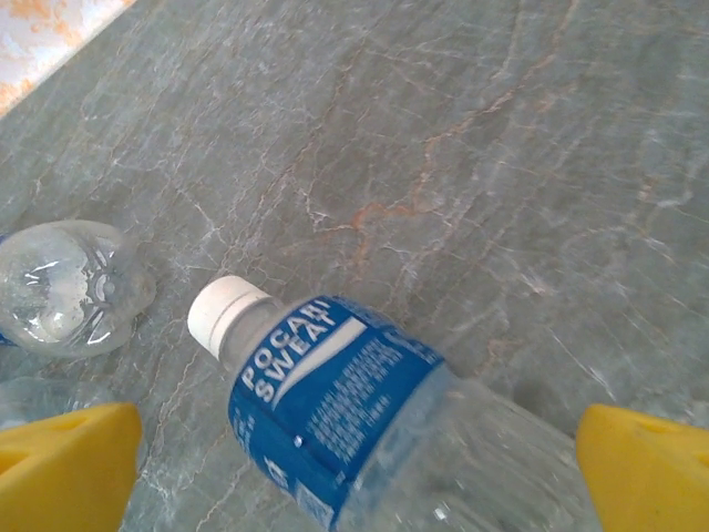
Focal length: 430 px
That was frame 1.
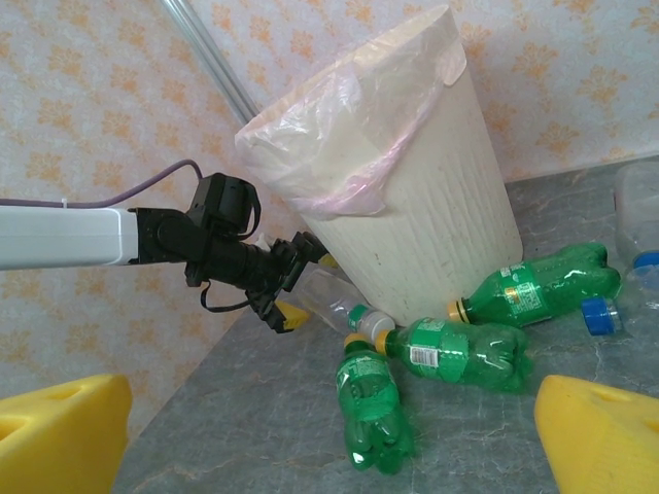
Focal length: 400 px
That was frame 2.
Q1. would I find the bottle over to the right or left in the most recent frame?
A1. right

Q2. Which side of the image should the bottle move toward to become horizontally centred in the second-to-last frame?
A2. right

